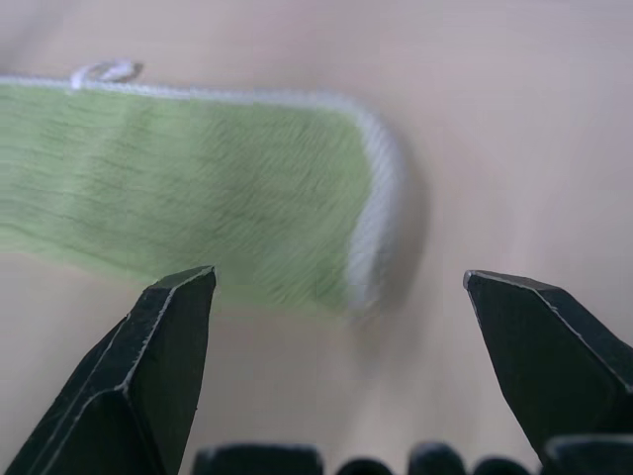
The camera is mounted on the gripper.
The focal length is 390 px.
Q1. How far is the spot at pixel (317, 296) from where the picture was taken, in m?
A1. 0.159

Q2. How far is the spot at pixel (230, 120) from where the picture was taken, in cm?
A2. 21.4

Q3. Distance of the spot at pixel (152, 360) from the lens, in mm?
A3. 63

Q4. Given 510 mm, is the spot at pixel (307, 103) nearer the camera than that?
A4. yes

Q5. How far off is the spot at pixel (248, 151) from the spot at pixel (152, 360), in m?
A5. 0.151

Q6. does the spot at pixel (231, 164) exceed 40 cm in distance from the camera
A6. no

